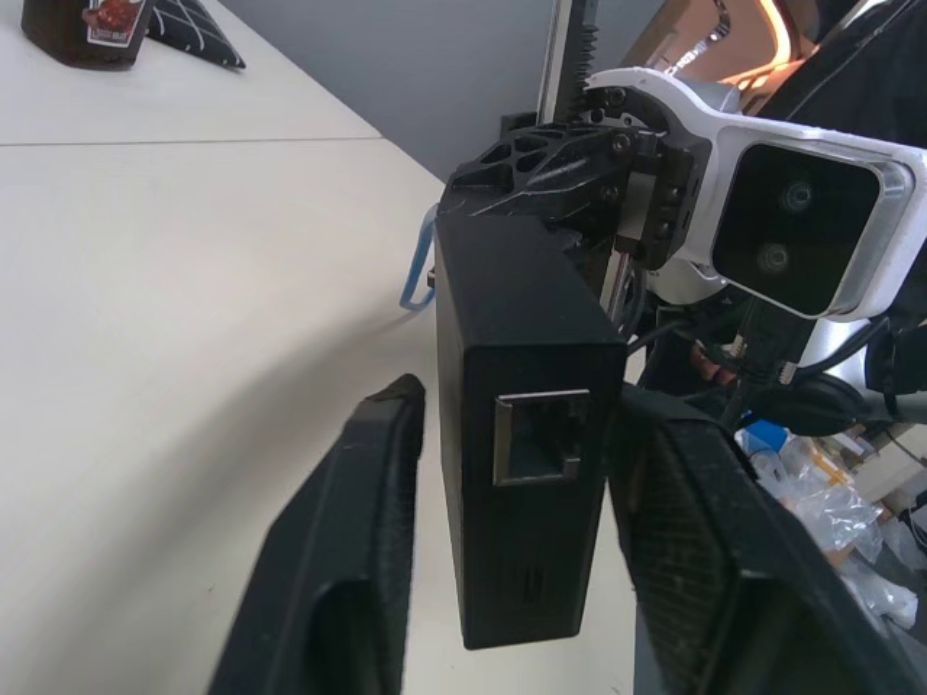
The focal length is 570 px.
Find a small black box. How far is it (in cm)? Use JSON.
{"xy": [523, 420], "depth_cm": 8.0}
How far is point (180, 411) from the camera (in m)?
0.222
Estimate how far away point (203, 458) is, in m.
0.212
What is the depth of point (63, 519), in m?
0.170
